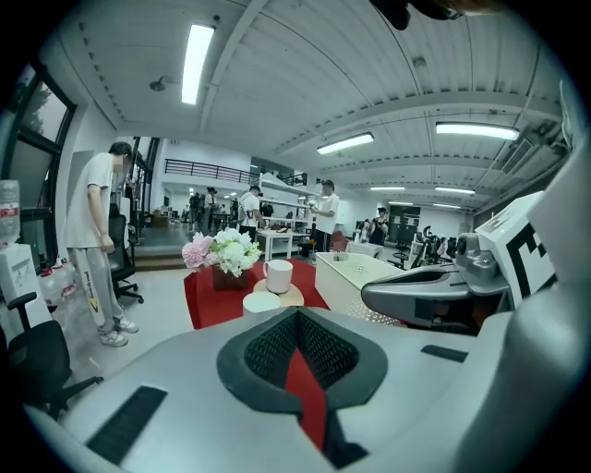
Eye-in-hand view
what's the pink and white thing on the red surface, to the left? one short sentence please it's a bunch of pink and white flowers.
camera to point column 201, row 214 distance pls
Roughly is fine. 391 centimeters or so.
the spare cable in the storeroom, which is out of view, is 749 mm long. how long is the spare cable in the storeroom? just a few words 749 mm
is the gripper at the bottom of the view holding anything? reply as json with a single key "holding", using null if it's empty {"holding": null}
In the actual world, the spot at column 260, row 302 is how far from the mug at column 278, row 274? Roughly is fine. ~16 centimeters
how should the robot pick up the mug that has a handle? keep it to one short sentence grip it gently by the handle or around the body and keep it upright so nothing spills.
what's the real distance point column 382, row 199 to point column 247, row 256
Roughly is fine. Somewhere around 579 centimeters.
